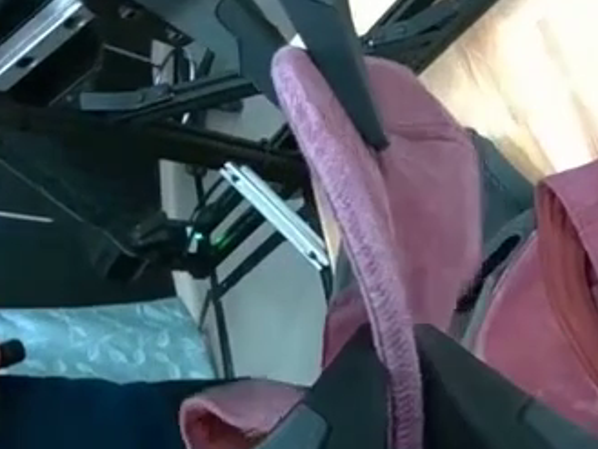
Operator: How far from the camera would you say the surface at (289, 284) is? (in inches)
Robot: Approximately 88.0in.
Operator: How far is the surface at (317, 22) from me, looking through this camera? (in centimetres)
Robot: Approximately 17.9cm.
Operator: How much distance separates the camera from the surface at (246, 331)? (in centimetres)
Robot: Approximately 245.2cm.
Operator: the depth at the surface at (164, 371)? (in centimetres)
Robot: Approximately 240.7cm.
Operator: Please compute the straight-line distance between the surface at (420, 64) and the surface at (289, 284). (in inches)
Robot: Approximately 67.8in.
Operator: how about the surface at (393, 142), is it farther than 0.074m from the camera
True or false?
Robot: True.
